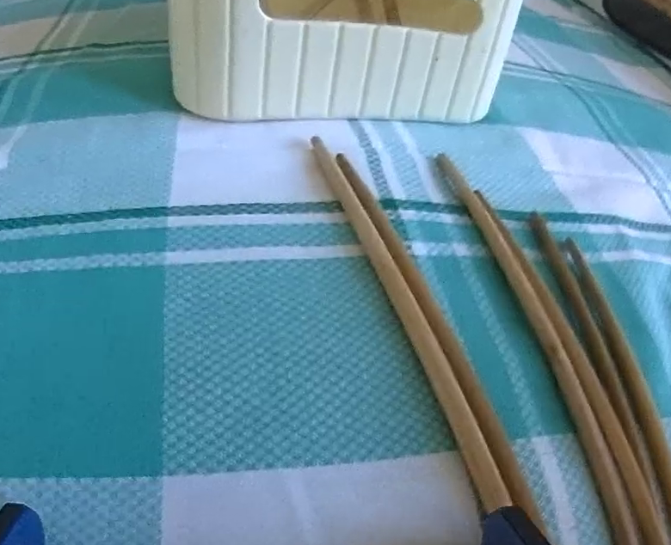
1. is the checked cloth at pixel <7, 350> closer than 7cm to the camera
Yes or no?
no
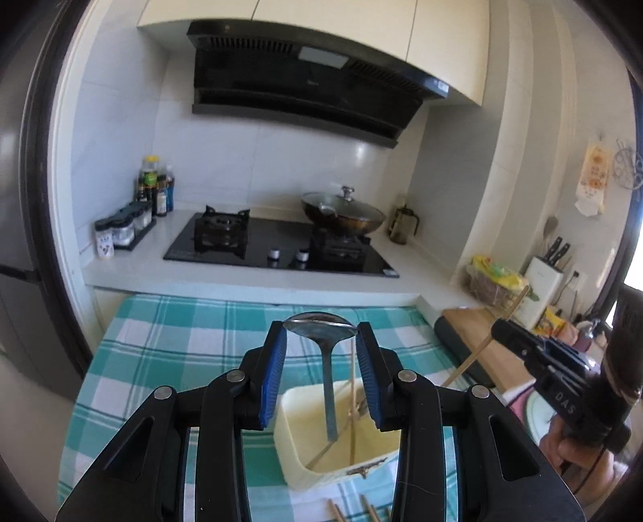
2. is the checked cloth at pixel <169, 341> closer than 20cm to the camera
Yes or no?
no
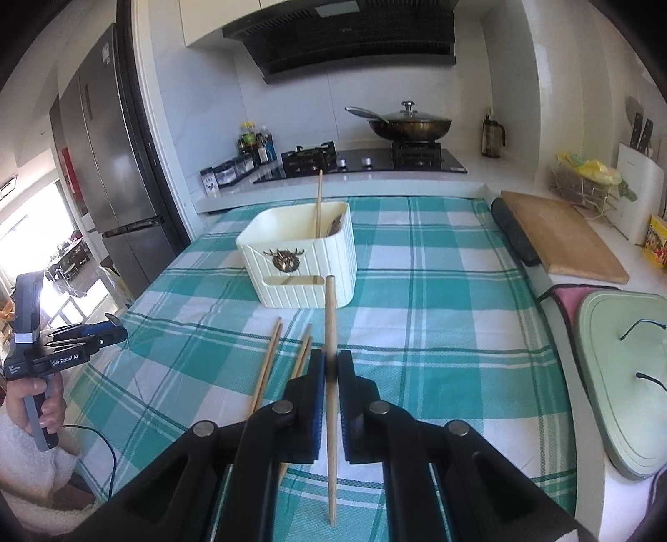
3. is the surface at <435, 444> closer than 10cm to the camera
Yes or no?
yes
